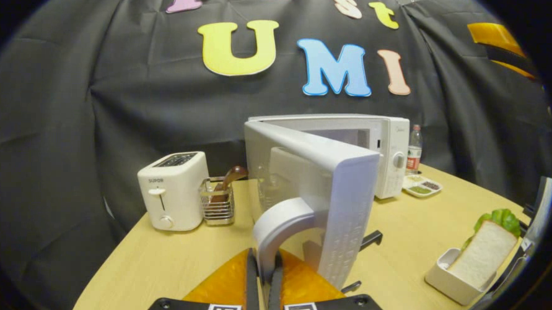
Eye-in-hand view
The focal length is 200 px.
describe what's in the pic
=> A gripper is at the handle of an open white microwave on a light wood table, with a white toaster and wire basket to the left, a bottle and bread to the right, and colorful letters on a black backdrop.
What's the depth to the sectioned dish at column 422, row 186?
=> around 57.2 centimeters
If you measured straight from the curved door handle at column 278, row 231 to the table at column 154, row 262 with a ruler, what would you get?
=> around 35.9 centimeters
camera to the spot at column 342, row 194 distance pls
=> around 10.5 centimeters
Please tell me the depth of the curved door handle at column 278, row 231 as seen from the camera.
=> around 11.3 centimeters
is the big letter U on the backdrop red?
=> No, it's yellow.
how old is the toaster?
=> Can't tell from the photo.
